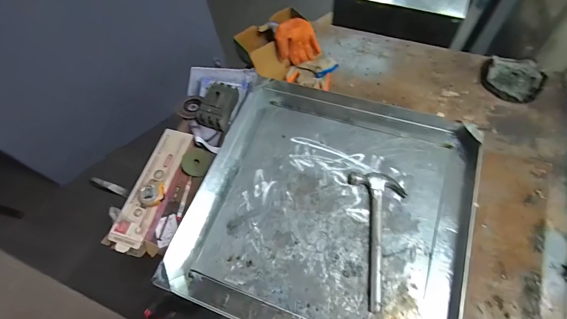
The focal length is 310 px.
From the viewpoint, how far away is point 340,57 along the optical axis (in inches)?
40.69

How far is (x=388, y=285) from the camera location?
2.164 feet

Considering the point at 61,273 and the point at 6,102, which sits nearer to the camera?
the point at 6,102

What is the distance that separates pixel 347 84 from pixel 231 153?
427mm

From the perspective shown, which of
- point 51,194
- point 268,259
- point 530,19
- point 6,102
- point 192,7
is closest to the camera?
point 268,259

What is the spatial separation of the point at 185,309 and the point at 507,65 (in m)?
1.391

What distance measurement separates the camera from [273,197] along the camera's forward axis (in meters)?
0.782

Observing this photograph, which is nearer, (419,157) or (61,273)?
(419,157)

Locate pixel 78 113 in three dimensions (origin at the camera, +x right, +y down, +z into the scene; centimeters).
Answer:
(-117.4, -26.4, 177.3)

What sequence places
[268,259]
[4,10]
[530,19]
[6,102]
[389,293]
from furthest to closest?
[530,19] > [6,102] > [4,10] > [268,259] > [389,293]

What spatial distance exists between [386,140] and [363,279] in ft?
1.173

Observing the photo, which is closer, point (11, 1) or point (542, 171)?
point (542, 171)

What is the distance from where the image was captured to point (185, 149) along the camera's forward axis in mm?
854

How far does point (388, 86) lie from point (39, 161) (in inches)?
72.08

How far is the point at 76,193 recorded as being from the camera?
187.6 cm

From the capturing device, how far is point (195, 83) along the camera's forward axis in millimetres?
992

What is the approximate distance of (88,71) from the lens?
1.741 meters

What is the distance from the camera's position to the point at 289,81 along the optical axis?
971mm

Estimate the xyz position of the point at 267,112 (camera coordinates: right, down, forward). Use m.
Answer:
(-0.046, -0.136, 0.901)

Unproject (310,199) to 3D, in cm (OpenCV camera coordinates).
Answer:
(6.9, 10.1, 77.7)

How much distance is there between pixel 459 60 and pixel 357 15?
0.559 m

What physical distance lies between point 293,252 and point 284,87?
482 mm

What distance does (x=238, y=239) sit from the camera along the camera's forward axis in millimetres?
746
